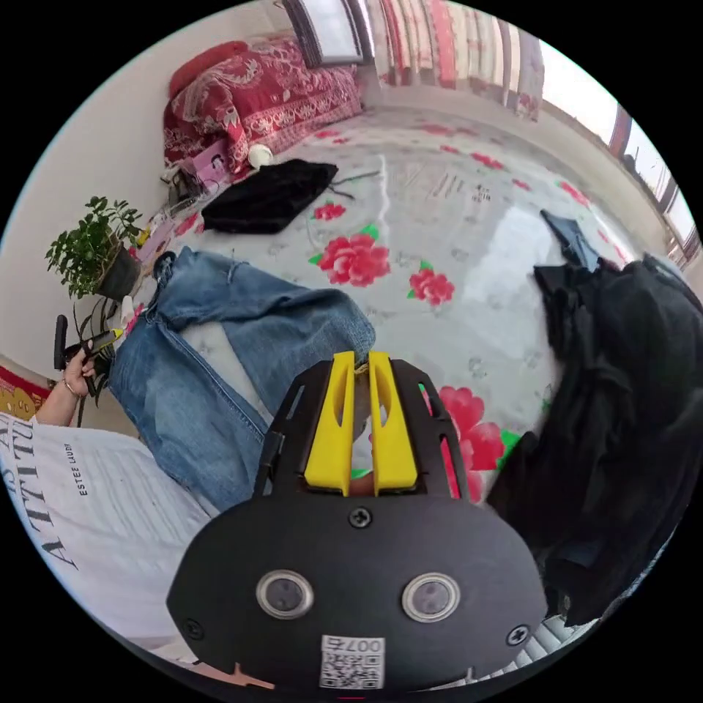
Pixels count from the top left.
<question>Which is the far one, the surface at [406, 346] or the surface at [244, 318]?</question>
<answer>surface at [244, 318]</answer>
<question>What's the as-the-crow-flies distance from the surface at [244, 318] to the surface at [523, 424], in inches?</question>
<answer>24.2</answer>
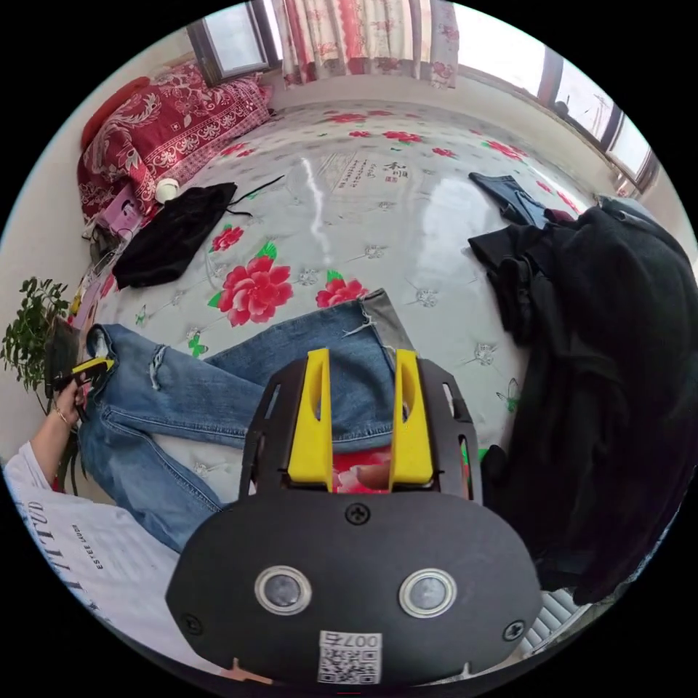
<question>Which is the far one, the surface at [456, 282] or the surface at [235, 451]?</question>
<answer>surface at [456, 282]</answer>
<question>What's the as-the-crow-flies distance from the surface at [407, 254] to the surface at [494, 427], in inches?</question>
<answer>13.6</answer>
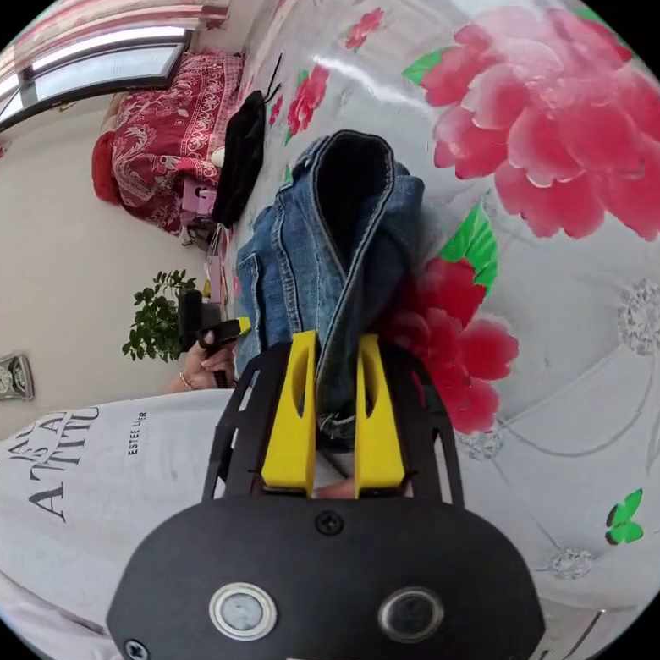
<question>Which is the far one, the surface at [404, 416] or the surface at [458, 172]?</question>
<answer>surface at [458, 172]</answer>
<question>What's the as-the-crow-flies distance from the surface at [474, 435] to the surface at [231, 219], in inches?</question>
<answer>35.6</answer>
